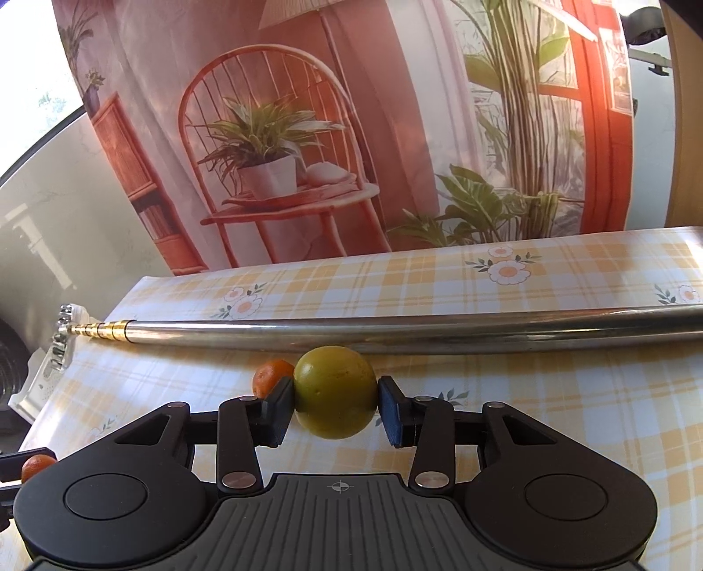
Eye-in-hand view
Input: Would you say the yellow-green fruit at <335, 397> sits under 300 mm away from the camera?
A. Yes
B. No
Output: A
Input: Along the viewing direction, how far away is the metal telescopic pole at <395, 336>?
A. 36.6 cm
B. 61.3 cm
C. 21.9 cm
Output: C
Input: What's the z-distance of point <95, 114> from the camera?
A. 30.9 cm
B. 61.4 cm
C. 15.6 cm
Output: B
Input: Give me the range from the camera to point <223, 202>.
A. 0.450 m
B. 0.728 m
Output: B
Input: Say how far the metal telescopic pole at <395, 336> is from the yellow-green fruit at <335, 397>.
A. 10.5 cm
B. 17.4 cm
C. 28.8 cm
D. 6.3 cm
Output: A
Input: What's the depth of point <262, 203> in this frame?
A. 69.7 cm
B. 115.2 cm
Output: A
